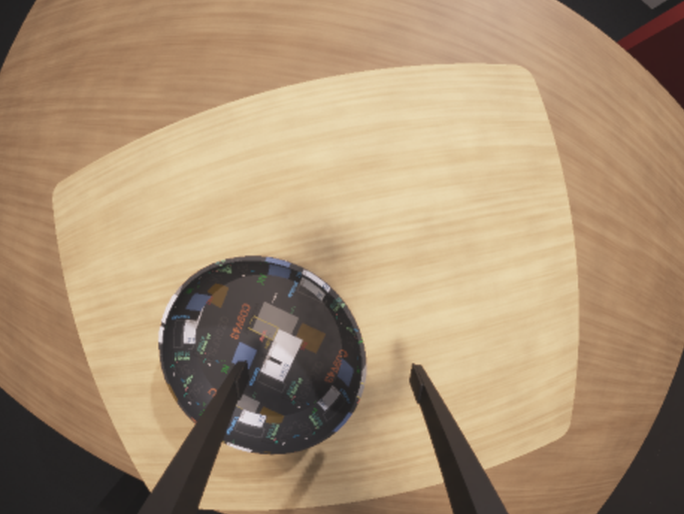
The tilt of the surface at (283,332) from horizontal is 0°.
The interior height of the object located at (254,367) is 30 mm.
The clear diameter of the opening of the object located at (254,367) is 129 mm.
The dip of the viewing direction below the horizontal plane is 87°.
